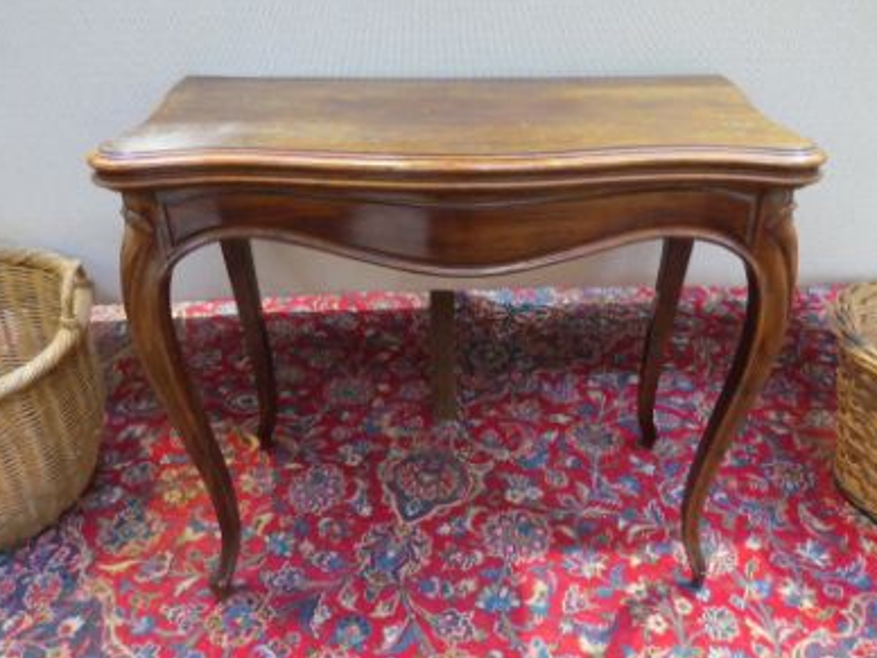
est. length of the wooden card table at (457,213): 29.8 inches
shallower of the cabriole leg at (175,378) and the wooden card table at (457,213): the wooden card table
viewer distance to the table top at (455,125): 40.2 inches
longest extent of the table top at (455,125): 34.7 inches
